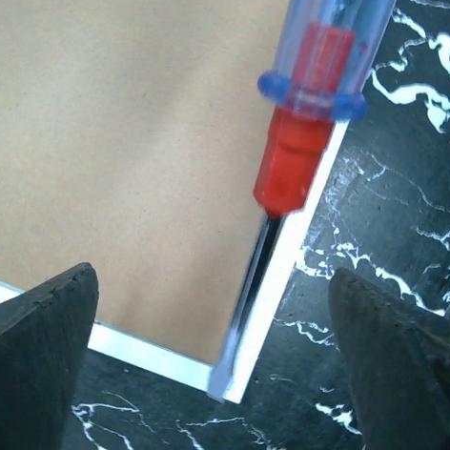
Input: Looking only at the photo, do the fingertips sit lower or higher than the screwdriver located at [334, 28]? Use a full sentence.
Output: In the photo, the fingertips appear lower than the screwdriver located at [334, 28].
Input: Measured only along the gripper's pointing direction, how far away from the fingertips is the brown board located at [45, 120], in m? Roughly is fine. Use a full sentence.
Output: Only counting the approach direction, the brown board located at [45, 120] is forward of the fingertip plane by 0.13 m.
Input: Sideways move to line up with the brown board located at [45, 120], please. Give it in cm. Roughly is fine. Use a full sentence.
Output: With respect to the gripper tips, the lateral displacement of the brown board located at [45, 120] is 10 cm to the left.
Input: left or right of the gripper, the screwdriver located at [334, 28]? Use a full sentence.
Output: Aligning the TCP with the screwdriver located at [334, 28] requires a shift to the right.
